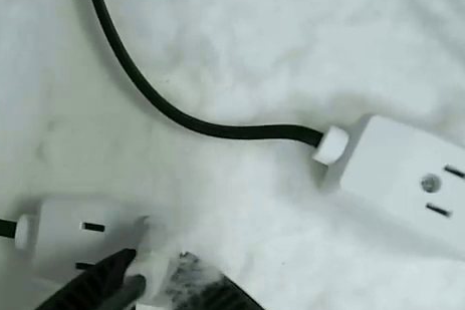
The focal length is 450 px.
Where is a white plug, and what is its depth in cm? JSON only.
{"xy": [405, 175], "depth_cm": 12.3}
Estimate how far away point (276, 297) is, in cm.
14.3
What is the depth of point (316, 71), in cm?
14.5
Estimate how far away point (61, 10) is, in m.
0.149
